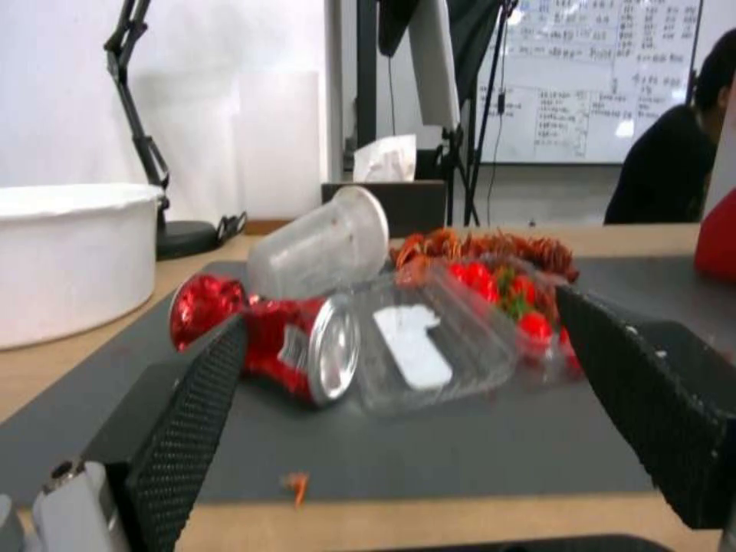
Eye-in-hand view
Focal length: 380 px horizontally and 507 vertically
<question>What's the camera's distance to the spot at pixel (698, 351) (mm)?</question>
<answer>78 mm</answer>
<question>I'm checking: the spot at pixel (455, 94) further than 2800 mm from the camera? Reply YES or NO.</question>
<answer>NO</answer>
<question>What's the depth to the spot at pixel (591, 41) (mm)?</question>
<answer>2308 mm</answer>
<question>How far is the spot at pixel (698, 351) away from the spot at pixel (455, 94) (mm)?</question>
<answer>1228 mm</answer>
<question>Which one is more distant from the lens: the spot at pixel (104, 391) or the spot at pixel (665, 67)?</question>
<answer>the spot at pixel (665, 67)</answer>
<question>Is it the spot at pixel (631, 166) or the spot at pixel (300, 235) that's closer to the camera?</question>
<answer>the spot at pixel (300, 235)</answer>
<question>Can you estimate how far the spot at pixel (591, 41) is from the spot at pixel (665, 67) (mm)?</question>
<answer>517 mm</answer>
